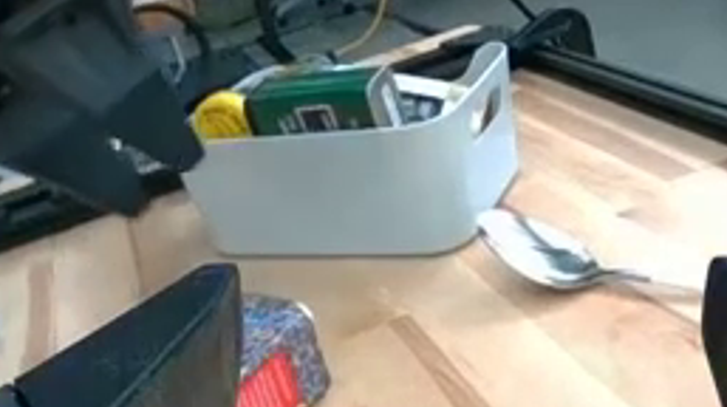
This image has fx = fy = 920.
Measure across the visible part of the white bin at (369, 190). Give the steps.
Real size ≈ 19.9 cm
Edge pixels: (213, 236), (512, 132)
Apparent size = sqrt((512 - 213)^2 + (236 - 132)^2) = 317 px
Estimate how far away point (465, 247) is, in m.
0.526
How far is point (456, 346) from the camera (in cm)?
43.9
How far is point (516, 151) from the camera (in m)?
0.593
